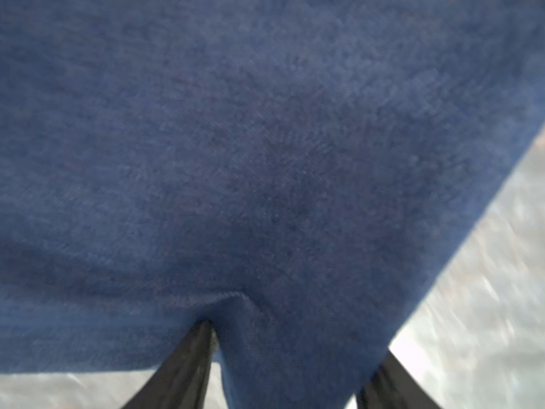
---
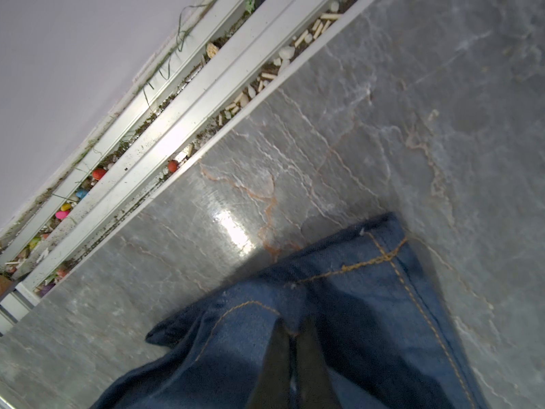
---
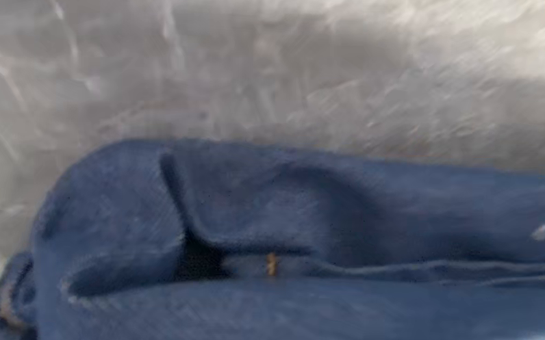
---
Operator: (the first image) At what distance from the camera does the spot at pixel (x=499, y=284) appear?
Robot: The spot at pixel (x=499, y=284) sits about 10.8 centimeters away.
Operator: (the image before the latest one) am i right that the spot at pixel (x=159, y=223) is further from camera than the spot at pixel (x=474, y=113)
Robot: yes
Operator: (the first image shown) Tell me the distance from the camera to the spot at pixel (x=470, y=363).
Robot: 11.5 centimeters.
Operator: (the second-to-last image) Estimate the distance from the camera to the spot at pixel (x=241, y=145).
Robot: It's 11.2 centimeters away.
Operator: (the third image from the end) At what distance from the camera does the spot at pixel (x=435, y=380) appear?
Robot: Depth: 11.6 centimeters.
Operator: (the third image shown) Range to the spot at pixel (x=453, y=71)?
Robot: 13.1 centimeters or so.
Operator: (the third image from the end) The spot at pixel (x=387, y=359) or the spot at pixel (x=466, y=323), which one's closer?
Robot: The closer one is the spot at pixel (x=387, y=359).
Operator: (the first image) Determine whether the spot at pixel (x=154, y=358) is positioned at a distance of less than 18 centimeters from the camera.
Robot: yes
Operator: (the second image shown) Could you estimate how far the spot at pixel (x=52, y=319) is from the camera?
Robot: The depth is 18.0 centimeters.
